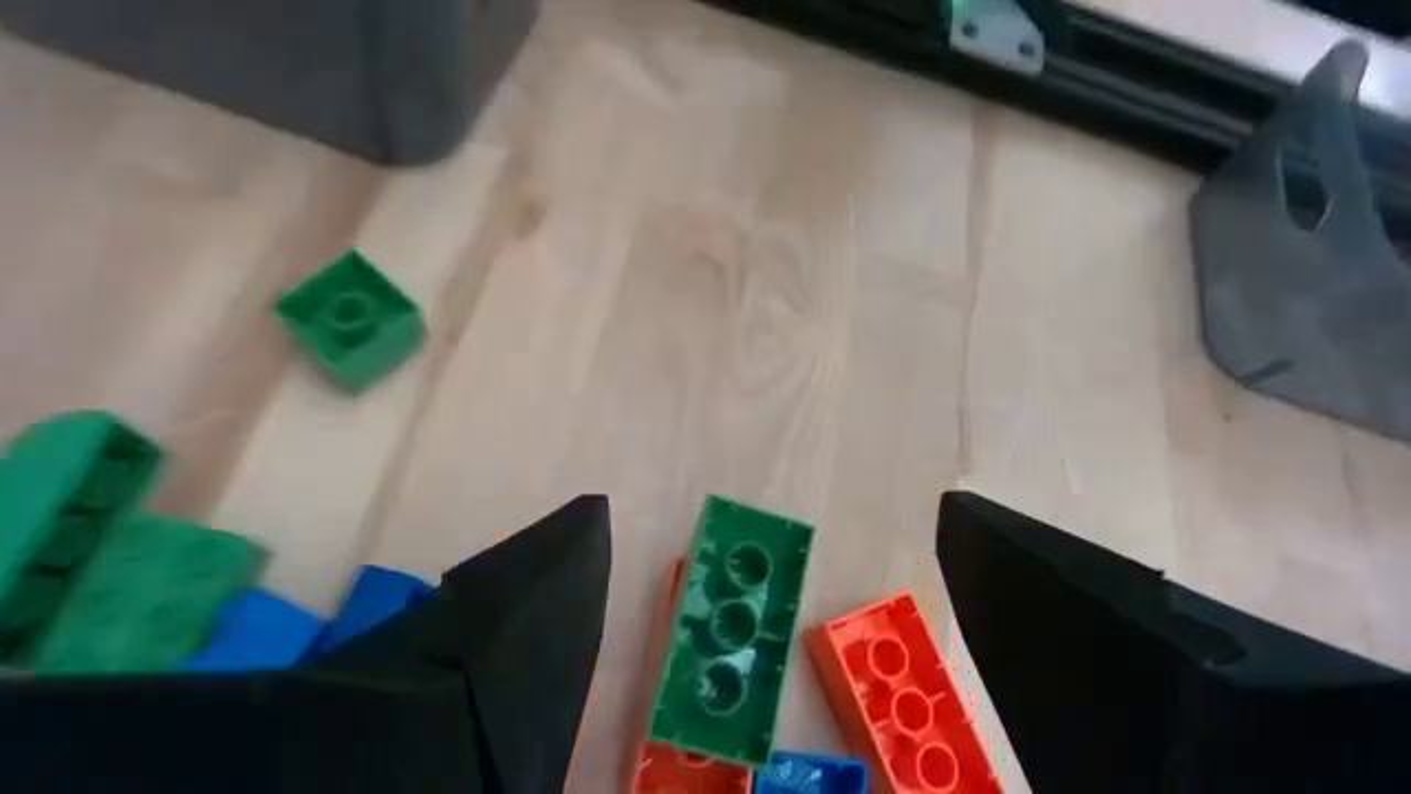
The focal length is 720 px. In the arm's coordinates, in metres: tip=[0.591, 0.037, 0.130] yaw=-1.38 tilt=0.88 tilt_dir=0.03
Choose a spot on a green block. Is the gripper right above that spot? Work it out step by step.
Green block: at (737, 609)
Going straight down, the gripper lands at: (683, 632)
Error right in the image ≈ 0.014 m
Error up in the image ≈ 0.006 m
Image right, in the arm's axes = (cos(yaw), sin(yaw)) = (cos(-1.38), sin(-1.38)) = (0.190, -0.982)
Image up, in the arm's axes = (-sin(yaw), cos(yaw)) = (0.982, 0.190)
Move = error right · image right + error up · image up = 0.014 · (0.190, -0.982) + 0.006 · (0.982, 0.190) = (0.009, -0.013) m
Target = tip + move = (0.591, 0.037) + (0.009, -0.013) = (0.600, 0.024) m
Length of the move = √(0.009² + (-0.013)²) = 0.016 m
Lined up (within 0.02 m)? 0.016 < 0.02, so yes
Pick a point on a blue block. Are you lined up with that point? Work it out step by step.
Blue block: at (267, 629)
Going straight down, the gripper lands at: (683, 632)
Error right in the image ≈ -0.100 m
Error up in the image ≈ -0.003 m
Image right, in the arm's axes = (cos(yaw), sin(yaw)) = (cos(-1.38), sin(-1.38)) = (0.190, -0.982)
Image up, in the arm's axes = (-sin(yaw), cos(yaw)) = (0.982, 0.190)
Move = error right · image right + error up · image up = -0.100 · (0.190, -0.982) + (-0.003) · (0.982, 0.190) = (-0.022, 0.098) m
Target = tip + move = (0.591, 0.037) + (-0.022, 0.098) = (0.569, 0.135) m
Length of the move = √((-0.022)² + 0.098²) = 0.100 m
Lined up (within 0.02 m)? 0.100 ≥ 0.02, so no
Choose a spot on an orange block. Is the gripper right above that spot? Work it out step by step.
Orange block: at (894, 695)
Going straight down, the gripper lands at: (683, 632)
Error right in the image ≈ 0.066 m
Error up in the image ≈ -0.013 m
Image right, in the arm's axes = (cos(yaw), sin(yaw)) = (cos(-1.38), sin(-1.38)) = (0.190, -0.982)
Image up, in the arm's axes = (-sin(yaw), cos(yaw)) = (0.982, 0.190)
Move = error right · image right + error up · image up = 0.066 · (0.190, -0.982) + (-0.013) · (0.982, 0.190) = (0.000, -0.067) m
Target = tip + move = (0.591, 0.037) + (0.000, -0.067) = (0.591, -0.030) m
Length of the move = √(0.000² + (-0.067)²) = 0.067 m
Lined up (within 0.02 m)? 0.067 ≥ 0.02, so no
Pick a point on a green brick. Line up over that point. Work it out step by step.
Green brick: at (168, 570)
Going straight down, the gripper lands at: (683, 632)
Error right in the image ≈ -0.132 m
Error up in the image ≈ 0.012 m
Image right, in the arm's axes = (cos(yaw), sin(yaw)) = (cos(-1.38), sin(-1.38)) = (0.190, -0.982)
Image up, in the arm's axes = (-sin(yaw), cos(yaw)) = (0.982, 0.190)
Move = error right · image right + error up · image up = -0.132 · (0.190, -0.982) + 0.012 · (0.982, 0.190) = (-0.013, 0.132) m
Target = tip + move = (0.591, 0.037) + (-0.013, 0.132) = (0.578, 0.169) m
Length of the move = √((-0.013)² + 0.132²) = 0.133 m
Lined up already (within 0.02 m)? 0.133 ≥ 0.02, so no
